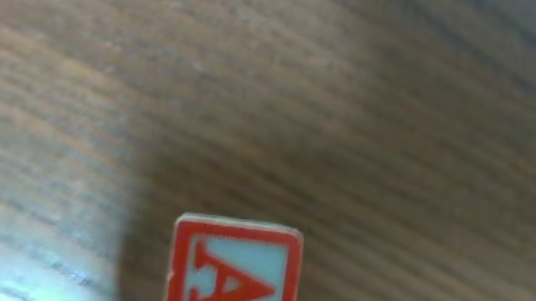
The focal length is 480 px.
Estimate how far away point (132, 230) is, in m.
0.136
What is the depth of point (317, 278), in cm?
14.0
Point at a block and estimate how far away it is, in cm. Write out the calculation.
Pixel: (235, 257)
Edge pixels: (168, 278), (295, 294)
Apparent size = √((295 - 168)² + (294 - 278)²) = 128 px
Physical size ≈ 2.9 cm
Depth = focal length · physical size / apparent size = 480 · 2.9 / 128 = 10.9 cm
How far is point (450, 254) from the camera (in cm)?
14.3
